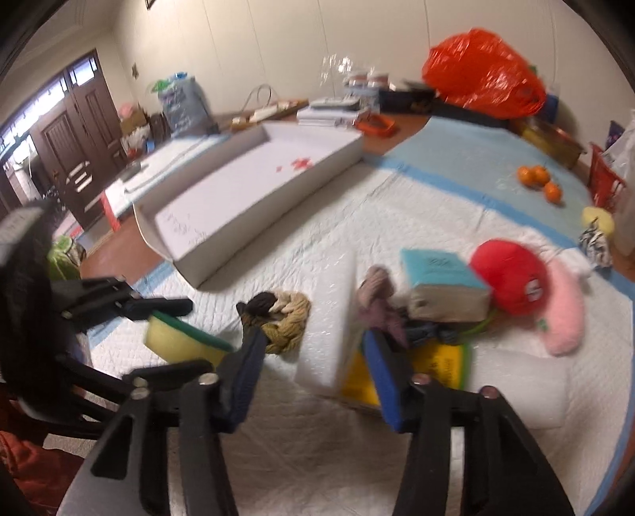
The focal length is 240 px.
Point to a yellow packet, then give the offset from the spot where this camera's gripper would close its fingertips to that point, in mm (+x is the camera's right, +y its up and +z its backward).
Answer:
(436, 364), offset (68, -19, 10)

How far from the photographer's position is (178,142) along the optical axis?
3.105ft

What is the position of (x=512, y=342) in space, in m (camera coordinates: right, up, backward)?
(0.154, -0.058, -0.138)

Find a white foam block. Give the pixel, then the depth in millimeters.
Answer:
[327,317], 127 millimeters

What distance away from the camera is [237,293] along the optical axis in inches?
8.34

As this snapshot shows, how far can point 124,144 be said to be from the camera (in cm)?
217.7

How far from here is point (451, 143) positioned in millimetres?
352

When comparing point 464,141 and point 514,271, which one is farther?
point 464,141

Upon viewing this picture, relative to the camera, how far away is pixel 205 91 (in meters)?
1.188

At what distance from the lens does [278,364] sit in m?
0.166

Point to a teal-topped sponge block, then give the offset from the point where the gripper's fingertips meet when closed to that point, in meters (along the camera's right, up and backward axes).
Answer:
[444,286], offset (0.071, 0.026, 0.006)

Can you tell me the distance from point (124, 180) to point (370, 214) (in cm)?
110.1

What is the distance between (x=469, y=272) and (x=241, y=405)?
0.495ft

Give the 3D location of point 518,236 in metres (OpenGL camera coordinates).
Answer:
(0.224, 0.035, -0.200)

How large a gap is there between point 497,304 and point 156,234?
15.79 inches

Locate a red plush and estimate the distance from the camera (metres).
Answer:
[512, 278], 0.115 metres

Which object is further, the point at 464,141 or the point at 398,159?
the point at 464,141

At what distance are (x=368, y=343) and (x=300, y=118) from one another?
1.616 ft

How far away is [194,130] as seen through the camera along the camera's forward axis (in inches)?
40.48

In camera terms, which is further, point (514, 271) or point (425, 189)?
point (425, 189)

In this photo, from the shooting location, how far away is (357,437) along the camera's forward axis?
0.125 metres

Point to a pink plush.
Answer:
[565,313]
